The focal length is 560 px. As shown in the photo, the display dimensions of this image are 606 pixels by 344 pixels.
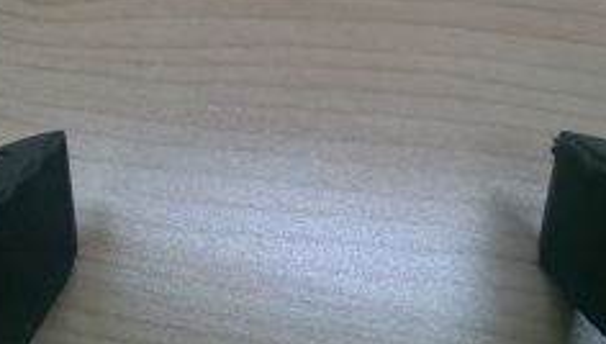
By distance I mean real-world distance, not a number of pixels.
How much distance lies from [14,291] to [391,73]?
0.084 meters

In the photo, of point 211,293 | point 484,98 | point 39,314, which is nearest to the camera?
point 39,314

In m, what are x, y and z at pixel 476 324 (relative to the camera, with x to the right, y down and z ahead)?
(0.030, 0.026, 0.101)

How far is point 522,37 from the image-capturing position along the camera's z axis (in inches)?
4.98

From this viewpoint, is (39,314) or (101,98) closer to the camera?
(39,314)

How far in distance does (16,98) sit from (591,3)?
13.0 cm

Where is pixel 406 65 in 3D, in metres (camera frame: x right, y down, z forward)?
(0.022, -0.023, 0.121)

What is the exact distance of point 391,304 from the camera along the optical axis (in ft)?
0.332

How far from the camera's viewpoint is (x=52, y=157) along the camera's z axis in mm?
78

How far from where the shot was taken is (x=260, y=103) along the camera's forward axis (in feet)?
0.377

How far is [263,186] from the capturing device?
4.25 inches

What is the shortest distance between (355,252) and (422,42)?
51 mm

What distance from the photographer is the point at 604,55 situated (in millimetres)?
126

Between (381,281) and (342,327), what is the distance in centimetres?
1.1

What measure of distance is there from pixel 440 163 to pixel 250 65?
0.044 metres

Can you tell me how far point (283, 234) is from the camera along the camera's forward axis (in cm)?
10.4

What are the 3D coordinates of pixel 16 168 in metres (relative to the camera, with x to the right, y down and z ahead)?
(-0.038, 0.000, 0.072)

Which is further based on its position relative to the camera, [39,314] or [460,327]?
[460,327]

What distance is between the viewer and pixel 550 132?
11.7cm

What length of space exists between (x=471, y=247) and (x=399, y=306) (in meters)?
0.018

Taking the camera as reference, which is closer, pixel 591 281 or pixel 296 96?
pixel 591 281

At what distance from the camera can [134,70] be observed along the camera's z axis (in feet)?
0.380

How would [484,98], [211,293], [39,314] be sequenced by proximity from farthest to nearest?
[484,98], [211,293], [39,314]
